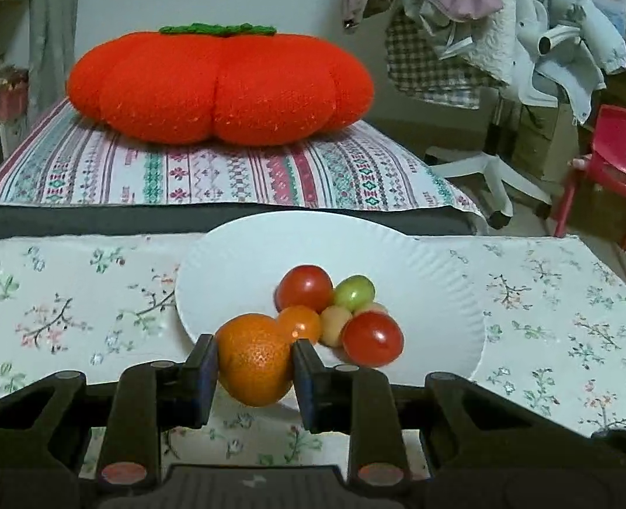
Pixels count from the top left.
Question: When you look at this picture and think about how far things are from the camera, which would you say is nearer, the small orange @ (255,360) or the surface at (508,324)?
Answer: the small orange @ (255,360)

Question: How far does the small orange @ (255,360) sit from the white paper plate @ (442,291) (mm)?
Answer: 220mm

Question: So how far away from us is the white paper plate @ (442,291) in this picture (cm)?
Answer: 32.3cm

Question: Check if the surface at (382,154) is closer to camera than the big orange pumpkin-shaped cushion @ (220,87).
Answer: no

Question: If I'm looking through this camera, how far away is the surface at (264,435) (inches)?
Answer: 9.0in

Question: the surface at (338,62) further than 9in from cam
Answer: yes

